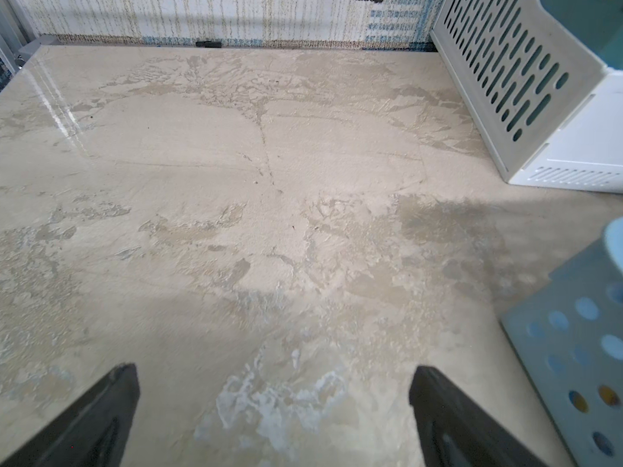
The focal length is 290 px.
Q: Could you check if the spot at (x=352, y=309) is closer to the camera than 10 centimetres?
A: no
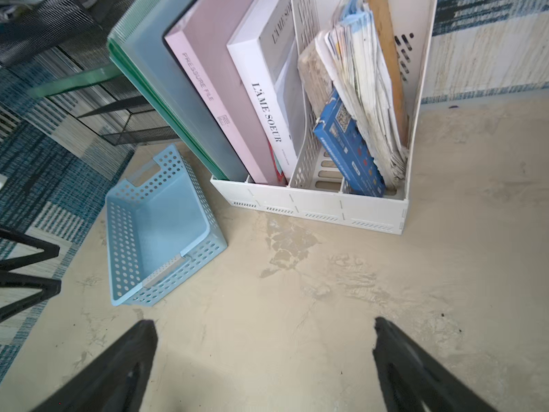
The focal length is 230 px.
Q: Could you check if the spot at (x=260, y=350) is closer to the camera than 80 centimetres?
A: yes
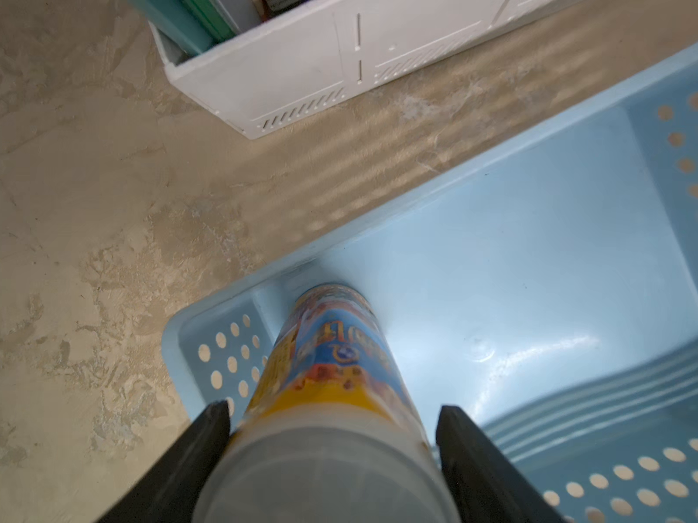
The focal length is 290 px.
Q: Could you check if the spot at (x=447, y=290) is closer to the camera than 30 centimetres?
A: yes
